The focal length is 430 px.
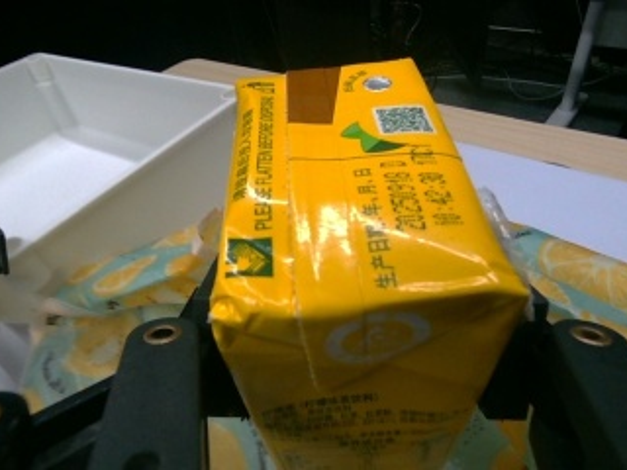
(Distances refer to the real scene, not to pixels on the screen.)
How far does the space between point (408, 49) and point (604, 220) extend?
1868 millimetres

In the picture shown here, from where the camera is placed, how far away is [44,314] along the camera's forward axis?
0.232 meters

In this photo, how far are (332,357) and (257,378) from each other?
0.014 m

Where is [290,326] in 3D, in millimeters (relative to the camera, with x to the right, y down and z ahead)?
(-3, 13, 61)

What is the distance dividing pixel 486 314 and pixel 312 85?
0.064 meters

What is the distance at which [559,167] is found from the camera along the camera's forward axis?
31.9cm

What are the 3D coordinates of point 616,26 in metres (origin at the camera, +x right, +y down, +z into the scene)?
(0.931, -0.642, 1.296)

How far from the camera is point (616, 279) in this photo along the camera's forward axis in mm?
179

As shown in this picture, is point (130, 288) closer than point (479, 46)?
Yes

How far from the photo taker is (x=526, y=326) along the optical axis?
7.4 cm

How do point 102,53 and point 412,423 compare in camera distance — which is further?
point 102,53

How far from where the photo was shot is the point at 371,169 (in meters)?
0.076

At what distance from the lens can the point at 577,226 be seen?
0.901 feet

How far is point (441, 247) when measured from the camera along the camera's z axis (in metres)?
0.064

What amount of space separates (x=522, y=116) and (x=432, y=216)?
1.738 metres

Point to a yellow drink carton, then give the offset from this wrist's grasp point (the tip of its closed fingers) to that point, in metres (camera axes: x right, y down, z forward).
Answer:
(361, 284), offset (-0.002, 0.001, -0.051)

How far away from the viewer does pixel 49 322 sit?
236 mm

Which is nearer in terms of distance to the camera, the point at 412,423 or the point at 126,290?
the point at 412,423
